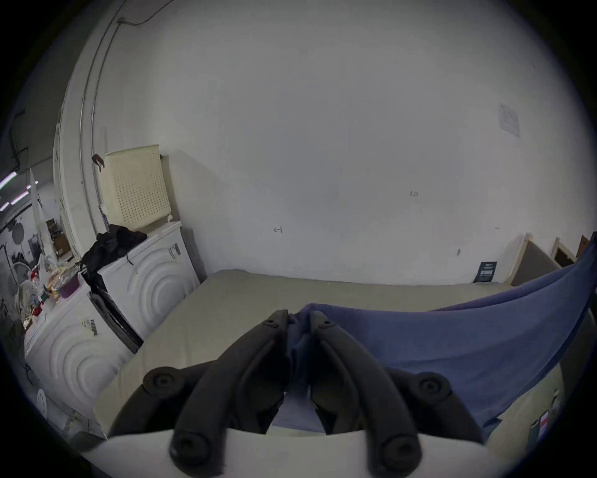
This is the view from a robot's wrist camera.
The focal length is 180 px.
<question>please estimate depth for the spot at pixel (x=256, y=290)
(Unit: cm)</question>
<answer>Depth: 86.9 centimeters.</answer>
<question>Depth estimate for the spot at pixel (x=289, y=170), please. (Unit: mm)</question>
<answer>Its depth is about 761 millimeters.</answer>
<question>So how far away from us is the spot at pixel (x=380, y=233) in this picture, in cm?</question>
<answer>77.7 centimeters, roughly.</answer>
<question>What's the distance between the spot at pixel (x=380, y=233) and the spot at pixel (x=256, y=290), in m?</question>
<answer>Roughly 0.675 meters in a straight line.</answer>
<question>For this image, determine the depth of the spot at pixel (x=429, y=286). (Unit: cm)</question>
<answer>That's 76.1 centimeters.</answer>
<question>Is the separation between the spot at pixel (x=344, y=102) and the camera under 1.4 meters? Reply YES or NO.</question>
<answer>YES.</answer>
